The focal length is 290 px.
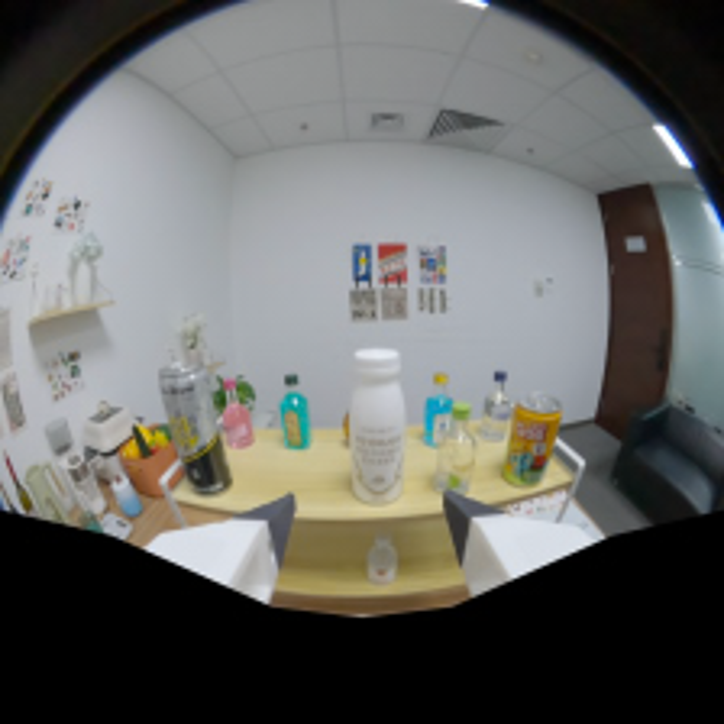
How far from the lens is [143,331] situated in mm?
1003

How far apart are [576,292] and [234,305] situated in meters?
3.004

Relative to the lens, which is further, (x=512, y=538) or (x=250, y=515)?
(x=250, y=515)

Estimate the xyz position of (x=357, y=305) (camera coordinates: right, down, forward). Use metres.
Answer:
(-0.037, -0.426, 2.025)

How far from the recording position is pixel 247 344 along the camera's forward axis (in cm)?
207.8

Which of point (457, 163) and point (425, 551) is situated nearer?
point (425, 551)

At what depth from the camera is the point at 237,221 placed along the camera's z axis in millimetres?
1848

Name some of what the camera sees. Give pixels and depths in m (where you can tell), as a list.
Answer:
- clear bottle (457,454)
- blue-capped bottle (437,408): 0.353 m
- top wooden shelf (324,505): 0.257 m
- teal bottle (292,412): 0.352 m
- dark jar (195,434): 0.236 m
- printed label (376,450): 0.241 m

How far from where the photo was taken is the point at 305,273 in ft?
6.442

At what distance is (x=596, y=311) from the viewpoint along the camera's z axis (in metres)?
2.041

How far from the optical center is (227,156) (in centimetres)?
155.5

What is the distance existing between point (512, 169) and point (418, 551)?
2.712 m

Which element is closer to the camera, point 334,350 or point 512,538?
point 512,538

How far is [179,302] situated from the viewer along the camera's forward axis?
1.304 m

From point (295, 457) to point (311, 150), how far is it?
7.521 ft

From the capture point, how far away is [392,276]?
1979 millimetres

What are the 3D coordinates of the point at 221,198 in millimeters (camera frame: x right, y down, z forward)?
(-1040, -1222, 1626)

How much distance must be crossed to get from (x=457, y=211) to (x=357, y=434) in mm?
2160
